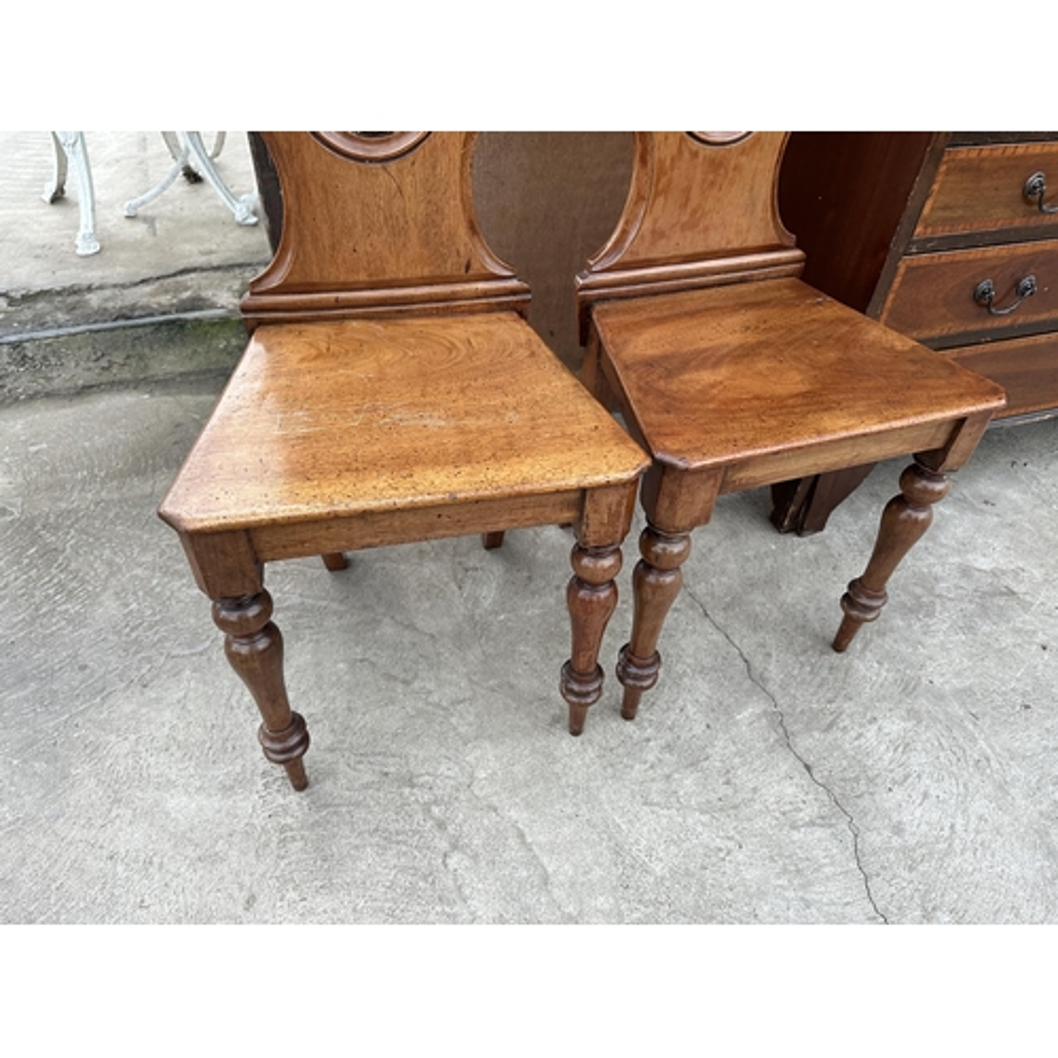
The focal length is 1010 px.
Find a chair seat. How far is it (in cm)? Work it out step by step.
Position in the image: (394, 424)
Edges: (195, 445), (597, 407)
Span in pixels = sqrt((597 - 195)^2 + (445 - 407)^2) = 404 px
Actual span: about 41.0 cm
Depth = focal length * actual span / span in pixels = 1010 * 41.0 / 404 = 102.5 cm
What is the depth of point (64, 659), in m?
1.36
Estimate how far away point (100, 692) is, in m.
1.32
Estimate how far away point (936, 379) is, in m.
1.14
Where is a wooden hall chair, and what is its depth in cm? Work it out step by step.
Position in the image: (394, 407)
Edges: (299, 788), (394, 134)
Span in pixels = sqrt((394 - 299)^2 + (788 - 134)^2) = 661 px
Actual span: about 69.5 cm
Depth = focal length * actual span / span in pixels = 1010 * 69.5 / 661 = 106.2 cm
